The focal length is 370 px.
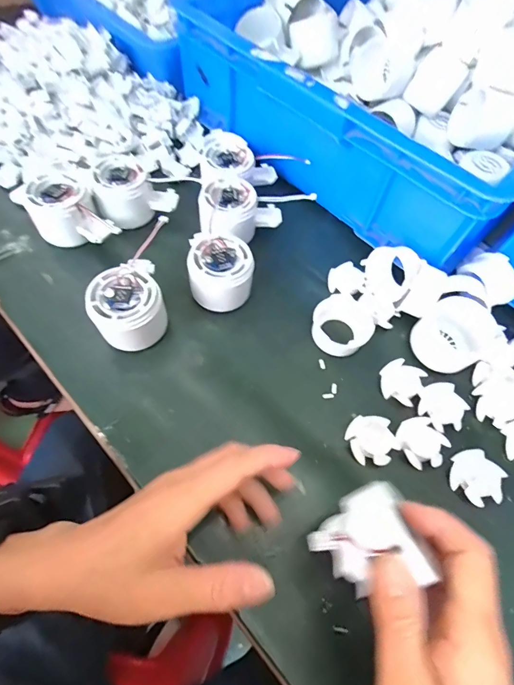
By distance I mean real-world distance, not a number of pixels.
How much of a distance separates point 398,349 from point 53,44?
53.1cm

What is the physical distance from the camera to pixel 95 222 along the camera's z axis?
14.99 inches

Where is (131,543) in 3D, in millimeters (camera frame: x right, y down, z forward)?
(-67, 107, 198)

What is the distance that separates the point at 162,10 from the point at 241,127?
20.9 cm

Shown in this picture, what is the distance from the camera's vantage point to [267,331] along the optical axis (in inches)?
14.13

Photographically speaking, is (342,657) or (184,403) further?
(184,403)

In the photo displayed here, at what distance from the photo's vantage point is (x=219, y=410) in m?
0.323

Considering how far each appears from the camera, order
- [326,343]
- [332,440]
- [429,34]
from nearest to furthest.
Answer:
1. [332,440]
2. [326,343]
3. [429,34]

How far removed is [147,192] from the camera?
0.385 metres

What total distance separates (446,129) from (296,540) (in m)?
0.495

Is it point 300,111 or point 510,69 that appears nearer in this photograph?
point 300,111

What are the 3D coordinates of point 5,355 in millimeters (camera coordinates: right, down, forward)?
(-364, 19, 539)

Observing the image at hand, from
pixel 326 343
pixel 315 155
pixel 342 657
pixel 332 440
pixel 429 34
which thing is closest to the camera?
pixel 342 657

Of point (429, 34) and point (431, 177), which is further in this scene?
point (429, 34)

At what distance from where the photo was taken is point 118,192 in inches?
14.29

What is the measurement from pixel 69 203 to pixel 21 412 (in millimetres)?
661

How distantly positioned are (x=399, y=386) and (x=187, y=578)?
0.761 ft

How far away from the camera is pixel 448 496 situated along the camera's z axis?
29.9 centimetres

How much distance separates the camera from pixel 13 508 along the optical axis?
0.246 meters

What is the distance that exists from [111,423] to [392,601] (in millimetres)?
230

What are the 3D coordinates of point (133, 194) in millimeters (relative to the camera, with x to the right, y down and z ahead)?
(-122, -146, 368)

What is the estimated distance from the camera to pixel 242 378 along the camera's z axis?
1.102ft

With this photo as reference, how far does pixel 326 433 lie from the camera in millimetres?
317
